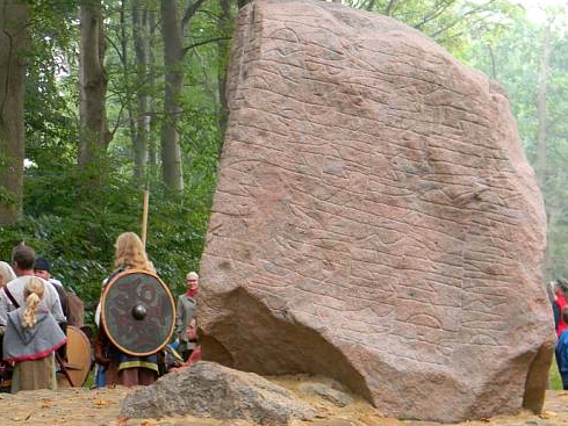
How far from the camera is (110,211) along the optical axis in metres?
17.9

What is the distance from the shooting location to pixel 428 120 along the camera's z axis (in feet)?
30.7

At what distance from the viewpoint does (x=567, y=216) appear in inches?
2228

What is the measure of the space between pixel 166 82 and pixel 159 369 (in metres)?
14.0

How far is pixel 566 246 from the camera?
52.9 metres

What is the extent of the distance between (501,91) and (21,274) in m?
4.44

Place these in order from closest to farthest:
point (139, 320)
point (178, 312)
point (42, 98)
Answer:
point (139, 320) < point (178, 312) < point (42, 98)

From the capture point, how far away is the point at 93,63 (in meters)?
19.6

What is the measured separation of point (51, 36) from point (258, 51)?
36.7 ft

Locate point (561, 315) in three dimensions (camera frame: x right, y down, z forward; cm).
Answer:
(282, 104, 1209)

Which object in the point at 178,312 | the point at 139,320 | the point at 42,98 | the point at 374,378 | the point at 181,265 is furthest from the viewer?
the point at 42,98

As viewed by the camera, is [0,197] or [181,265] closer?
[0,197]

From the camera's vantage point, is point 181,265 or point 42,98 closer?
point 181,265

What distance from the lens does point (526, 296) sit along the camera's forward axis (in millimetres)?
8958

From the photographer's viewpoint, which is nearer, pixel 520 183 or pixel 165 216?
pixel 520 183

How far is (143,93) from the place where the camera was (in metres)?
23.6

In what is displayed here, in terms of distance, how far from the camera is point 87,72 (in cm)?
1952

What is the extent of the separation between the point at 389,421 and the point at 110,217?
32.1 feet

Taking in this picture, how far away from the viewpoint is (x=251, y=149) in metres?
8.91

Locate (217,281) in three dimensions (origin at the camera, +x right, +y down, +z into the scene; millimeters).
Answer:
(-475, 491, 8522)

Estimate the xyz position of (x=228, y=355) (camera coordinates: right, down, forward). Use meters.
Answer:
(-0.42, 1.07, 8.91)

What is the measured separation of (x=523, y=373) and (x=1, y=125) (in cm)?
1075

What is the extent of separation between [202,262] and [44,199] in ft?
34.8
